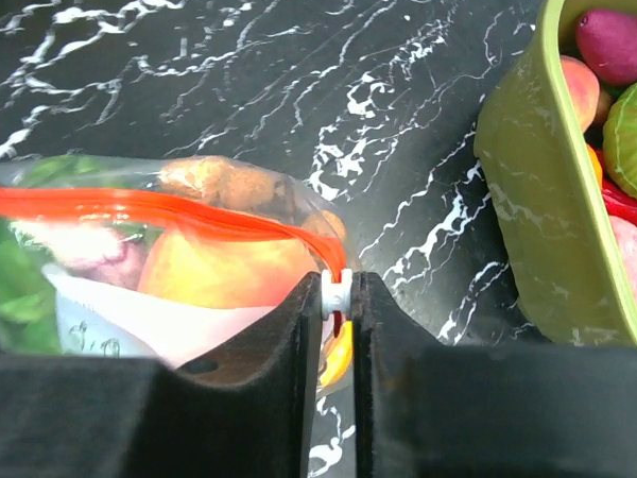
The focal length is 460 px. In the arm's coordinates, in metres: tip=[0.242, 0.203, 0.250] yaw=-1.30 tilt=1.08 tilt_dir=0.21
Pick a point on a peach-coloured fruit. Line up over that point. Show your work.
Peach-coloured fruit: at (583, 85)
Where the gripper would land: (338, 280)
Error right in the picture ≈ 0.192 m
Error up in the picture ≈ 0.157 m
Picture right, in the arm's axes = (cos(yaw), sin(yaw)) = (cos(-1.30), sin(-1.30)) = (0.267, -0.964)
Picture up, in the arm's axes = (-sin(yaw), cos(yaw)) = (0.964, 0.267)
Move = error right × picture right + error up × picture up = 0.192 × (0.267, -0.964) + 0.157 × (0.964, 0.267) = (0.203, -0.143) m
New position = tip + move = (0.242, 0.203) + (0.203, -0.143) = (0.445, 0.060) m
Length of the move = √(0.203² + (-0.143)²) = 0.248 m
Lined up before the move (within 0.02 m)? 0.248 ≥ 0.02, so no
